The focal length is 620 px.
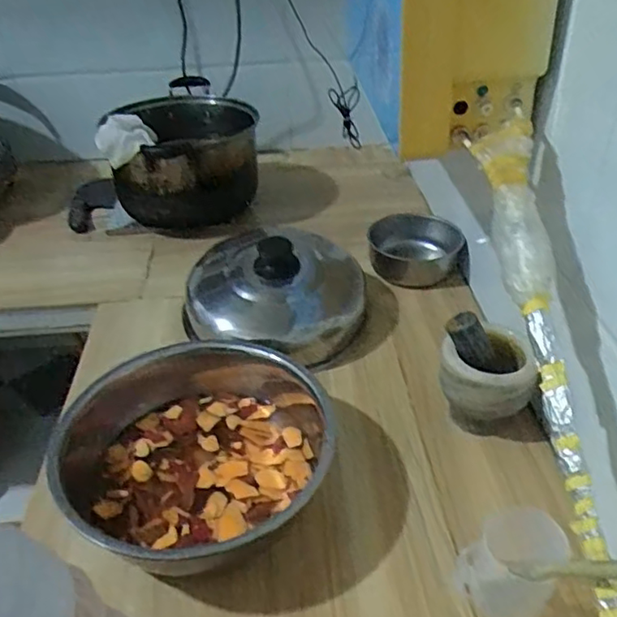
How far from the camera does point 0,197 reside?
3.996ft

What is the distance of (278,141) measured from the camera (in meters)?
1.372

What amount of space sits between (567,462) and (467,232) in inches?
28.49

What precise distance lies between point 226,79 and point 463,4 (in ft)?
2.650

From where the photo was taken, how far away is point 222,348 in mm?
729

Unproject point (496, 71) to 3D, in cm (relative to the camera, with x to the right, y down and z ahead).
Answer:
(19.1, -24.1, 62.9)

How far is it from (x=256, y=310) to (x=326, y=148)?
0.677 m

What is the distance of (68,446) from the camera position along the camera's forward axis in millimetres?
702

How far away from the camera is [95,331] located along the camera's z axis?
97.8cm

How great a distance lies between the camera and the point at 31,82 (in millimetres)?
1343

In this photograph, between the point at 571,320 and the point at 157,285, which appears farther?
the point at 157,285

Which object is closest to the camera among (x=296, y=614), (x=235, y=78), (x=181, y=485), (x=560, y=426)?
(x=560, y=426)

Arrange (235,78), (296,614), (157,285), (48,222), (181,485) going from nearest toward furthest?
(296,614), (181,485), (157,285), (48,222), (235,78)

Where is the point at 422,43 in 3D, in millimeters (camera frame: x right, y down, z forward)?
(113, -262, 611)

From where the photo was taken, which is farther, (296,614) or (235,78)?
(235,78)

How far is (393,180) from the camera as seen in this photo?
49.82 inches

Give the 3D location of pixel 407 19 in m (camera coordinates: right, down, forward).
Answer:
(0.096, -0.279, 0.597)

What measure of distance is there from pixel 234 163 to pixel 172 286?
226mm

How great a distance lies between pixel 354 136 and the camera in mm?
1182

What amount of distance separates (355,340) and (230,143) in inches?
16.05

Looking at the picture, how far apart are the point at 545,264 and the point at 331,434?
0.261 m

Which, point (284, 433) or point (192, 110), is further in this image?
point (192, 110)

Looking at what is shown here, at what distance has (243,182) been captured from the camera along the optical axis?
106.6 centimetres
